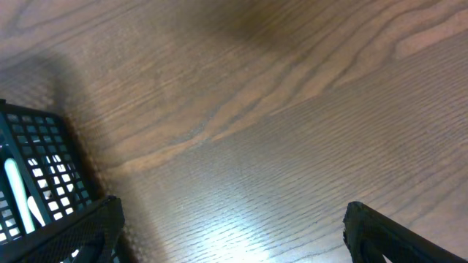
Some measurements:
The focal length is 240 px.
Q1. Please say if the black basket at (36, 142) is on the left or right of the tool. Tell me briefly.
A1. Left, I think.

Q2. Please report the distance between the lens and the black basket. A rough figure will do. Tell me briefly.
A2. Roughly 25 cm.

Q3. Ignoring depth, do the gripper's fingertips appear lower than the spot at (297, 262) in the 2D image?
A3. No.

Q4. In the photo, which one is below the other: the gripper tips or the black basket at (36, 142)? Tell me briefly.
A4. In the photo, the gripper tips are below the black basket at (36, 142).

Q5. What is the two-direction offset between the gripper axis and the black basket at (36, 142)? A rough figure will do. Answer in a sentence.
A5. Go 20 cm to the left and 4 cm down.

